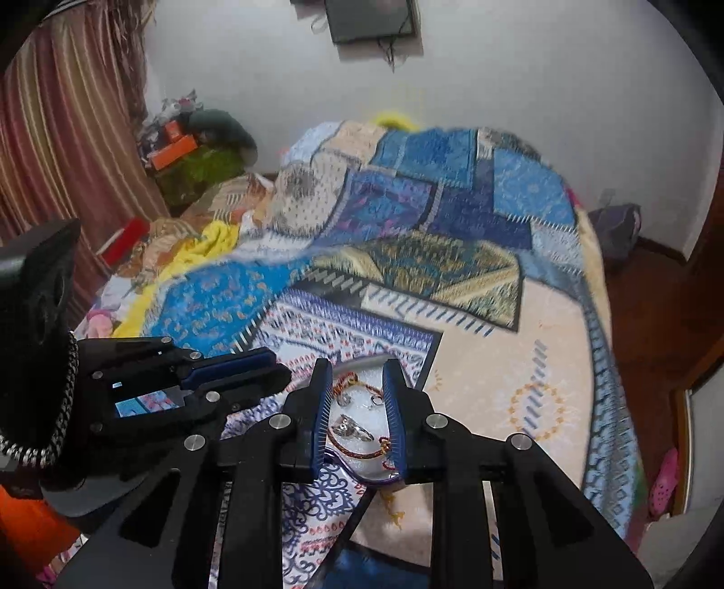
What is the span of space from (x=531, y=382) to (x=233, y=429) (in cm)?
26.5

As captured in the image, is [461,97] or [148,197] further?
[148,197]

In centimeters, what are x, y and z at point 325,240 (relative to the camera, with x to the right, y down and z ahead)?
(-5.0, -10.8, 50.1)

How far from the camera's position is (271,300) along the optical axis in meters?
0.306

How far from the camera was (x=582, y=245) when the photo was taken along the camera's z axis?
0.418m

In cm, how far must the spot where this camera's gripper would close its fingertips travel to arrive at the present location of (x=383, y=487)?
10.6

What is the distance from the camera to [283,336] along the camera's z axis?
10.82 inches

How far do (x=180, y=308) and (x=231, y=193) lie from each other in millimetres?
884

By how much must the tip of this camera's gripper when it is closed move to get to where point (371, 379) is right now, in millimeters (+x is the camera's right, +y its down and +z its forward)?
(13, 25, 80)

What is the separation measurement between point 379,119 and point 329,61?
42.7 cm

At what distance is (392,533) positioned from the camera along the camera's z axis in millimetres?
138

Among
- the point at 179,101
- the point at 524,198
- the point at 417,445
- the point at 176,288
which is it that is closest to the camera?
the point at 417,445

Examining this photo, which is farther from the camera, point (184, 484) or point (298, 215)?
point (298, 215)

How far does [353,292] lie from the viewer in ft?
0.945

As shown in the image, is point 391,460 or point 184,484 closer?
point 184,484

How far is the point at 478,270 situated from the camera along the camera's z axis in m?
0.290

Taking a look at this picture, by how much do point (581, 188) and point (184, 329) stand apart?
5.671 ft

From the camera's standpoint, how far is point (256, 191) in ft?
3.255

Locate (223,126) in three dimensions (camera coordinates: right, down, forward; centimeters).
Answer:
(-76.8, -103.2, 130.1)

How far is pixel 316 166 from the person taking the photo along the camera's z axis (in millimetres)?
613

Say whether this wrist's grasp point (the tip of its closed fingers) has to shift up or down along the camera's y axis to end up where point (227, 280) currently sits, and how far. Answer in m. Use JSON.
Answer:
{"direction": "up", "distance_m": 0.062}

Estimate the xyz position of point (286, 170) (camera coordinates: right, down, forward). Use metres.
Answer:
(-0.169, -0.327, 0.641)

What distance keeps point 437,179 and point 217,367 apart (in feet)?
2.001

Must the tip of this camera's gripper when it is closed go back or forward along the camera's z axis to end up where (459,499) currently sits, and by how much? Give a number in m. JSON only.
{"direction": "back", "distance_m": 0.081}

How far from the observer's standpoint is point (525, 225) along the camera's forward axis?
1.520 ft

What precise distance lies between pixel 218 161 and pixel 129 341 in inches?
67.89

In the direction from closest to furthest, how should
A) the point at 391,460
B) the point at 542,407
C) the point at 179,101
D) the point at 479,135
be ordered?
the point at 391,460
the point at 542,407
the point at 479,135
the point at 179,101
